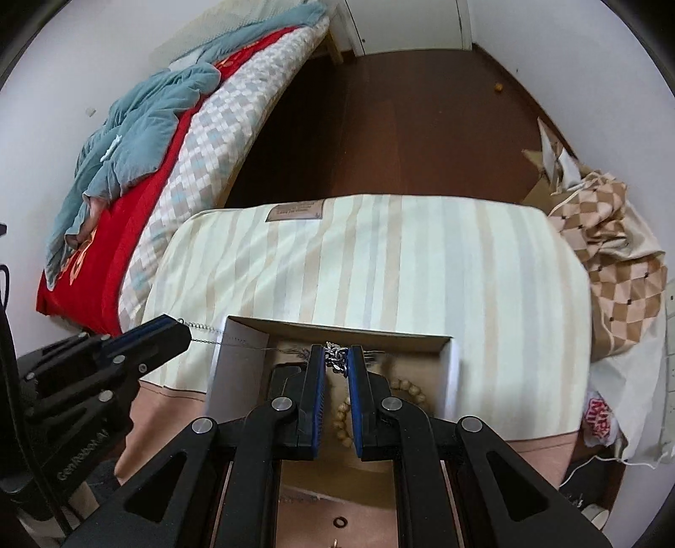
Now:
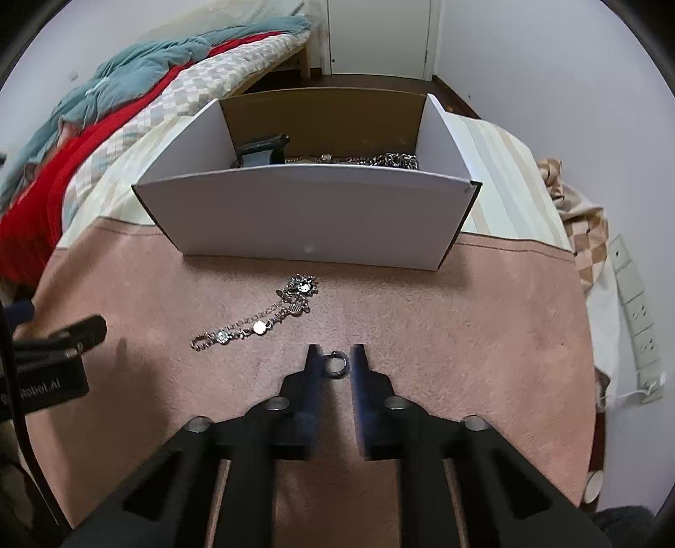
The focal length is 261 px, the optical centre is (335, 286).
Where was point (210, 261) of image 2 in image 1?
hidden
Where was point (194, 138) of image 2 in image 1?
[224, 375]
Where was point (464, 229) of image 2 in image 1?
hidden
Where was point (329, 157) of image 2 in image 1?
hidden
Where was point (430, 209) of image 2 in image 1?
hidden
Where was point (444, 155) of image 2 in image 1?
hidden
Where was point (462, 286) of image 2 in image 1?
hidden
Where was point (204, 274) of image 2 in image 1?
hidden
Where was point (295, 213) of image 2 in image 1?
[318, 478]
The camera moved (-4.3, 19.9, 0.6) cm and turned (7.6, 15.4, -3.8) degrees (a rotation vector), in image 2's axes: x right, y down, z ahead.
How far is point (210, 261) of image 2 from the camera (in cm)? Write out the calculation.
In image 1: hidden, so can't triangulate
Depth by eye ≈ 16.2 cm
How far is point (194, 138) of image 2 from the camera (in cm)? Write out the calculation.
In image 1: (224, 375)
Lens distortion: too large to triangulate
Depth by eye ≈ 14.7 cm
